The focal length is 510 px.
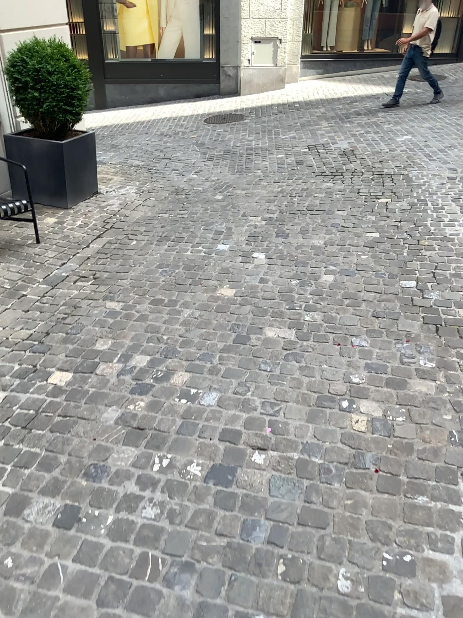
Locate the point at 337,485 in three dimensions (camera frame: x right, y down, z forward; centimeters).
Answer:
(39, 66, 185)

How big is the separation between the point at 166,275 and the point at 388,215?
2076 millimetres

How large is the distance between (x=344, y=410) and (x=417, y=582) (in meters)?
0.79

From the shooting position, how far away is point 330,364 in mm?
2525

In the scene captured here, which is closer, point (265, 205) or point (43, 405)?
point (43, 405)

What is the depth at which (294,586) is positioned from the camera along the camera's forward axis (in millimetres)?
1520

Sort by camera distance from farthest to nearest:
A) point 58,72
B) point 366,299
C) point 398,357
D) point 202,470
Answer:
point 58,72 > point 366,299 > point 398,357 > point 202,470

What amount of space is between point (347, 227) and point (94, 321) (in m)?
2.25

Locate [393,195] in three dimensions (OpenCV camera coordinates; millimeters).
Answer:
(1550, -1017, 4887)

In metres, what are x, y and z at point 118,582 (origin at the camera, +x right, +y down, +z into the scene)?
(-0.34, 0.85, 1.56)

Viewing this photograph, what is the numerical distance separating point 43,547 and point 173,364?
3.55 ft

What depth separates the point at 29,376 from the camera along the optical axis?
2547mm

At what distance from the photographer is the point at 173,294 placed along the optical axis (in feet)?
10.8

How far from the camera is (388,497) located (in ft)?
5.90

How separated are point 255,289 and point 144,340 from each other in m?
0.85

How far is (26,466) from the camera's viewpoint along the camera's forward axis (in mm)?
2002

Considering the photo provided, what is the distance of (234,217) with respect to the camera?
15.0 ft

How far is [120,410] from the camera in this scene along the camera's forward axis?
2281 millimetres

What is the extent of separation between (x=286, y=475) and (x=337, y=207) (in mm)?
3241

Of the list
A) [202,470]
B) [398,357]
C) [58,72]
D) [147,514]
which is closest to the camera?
[147,514]

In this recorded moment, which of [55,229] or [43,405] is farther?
[55,229]

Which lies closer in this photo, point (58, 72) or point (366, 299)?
point (366, 299)

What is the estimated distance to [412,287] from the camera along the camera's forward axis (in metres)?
3.19
